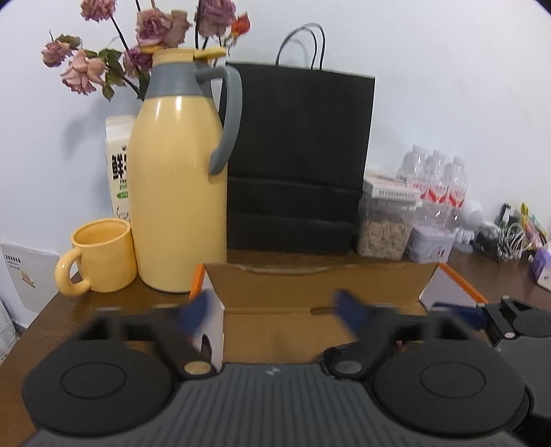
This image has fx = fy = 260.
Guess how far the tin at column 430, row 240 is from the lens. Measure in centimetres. 44.4 centimetres
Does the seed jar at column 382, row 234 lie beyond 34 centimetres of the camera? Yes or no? yes
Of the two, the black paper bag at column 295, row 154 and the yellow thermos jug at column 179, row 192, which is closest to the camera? the yellow thermos jug
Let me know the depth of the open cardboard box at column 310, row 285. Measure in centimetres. 30.0 centimetres
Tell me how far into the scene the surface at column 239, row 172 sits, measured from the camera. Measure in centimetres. 42.3 centimetres
